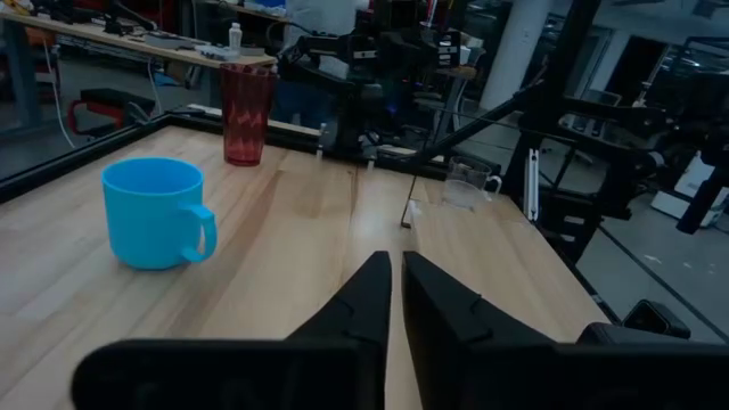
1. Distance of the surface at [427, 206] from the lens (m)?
Depth: 0.53 m.
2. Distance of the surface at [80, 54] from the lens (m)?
Depth: 2.99 m.
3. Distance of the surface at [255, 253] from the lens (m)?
Depth: 0.43 m.
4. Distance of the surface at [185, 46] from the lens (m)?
Depth: 2.15 m.
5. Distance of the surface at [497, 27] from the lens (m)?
Depth: 4.22 m.
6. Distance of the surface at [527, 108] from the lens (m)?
Depth: 0.76 m.
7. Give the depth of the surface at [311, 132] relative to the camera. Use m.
0.89 m from the camera.
